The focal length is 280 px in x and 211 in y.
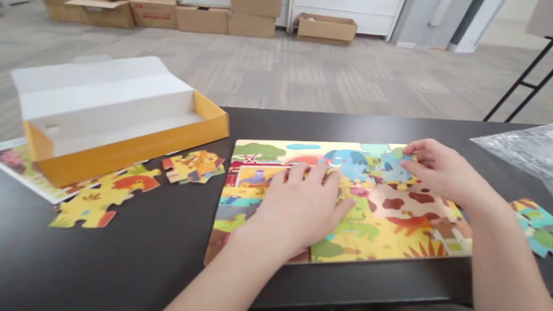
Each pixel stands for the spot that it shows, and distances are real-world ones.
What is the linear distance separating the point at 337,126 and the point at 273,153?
105.1cm

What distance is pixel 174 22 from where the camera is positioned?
2.492 metres

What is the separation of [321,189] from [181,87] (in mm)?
353

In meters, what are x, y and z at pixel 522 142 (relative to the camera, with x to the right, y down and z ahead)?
(0.459, -0.025, 0.461)

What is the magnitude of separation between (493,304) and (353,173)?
0.220 meters

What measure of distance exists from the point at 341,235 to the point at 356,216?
36mm

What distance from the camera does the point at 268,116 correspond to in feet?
4.783

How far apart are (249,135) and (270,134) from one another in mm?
108

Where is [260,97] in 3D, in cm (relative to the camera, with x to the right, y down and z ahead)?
(-9.6, -45.4, 164.1)

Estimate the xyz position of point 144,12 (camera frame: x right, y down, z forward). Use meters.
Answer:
(-1.224, -1.729, 2.452)

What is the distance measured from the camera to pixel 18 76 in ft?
1.563

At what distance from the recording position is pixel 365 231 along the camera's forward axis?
0.341 m

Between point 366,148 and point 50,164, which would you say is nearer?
point 50,164

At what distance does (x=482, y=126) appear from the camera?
1098mm

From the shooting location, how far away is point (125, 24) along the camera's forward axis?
95.20 inches

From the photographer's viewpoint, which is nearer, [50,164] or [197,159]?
[50,164]

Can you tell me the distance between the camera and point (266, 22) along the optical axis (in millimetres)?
2370

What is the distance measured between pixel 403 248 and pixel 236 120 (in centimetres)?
118.6

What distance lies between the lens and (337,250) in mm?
325

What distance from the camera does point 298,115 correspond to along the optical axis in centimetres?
149.6
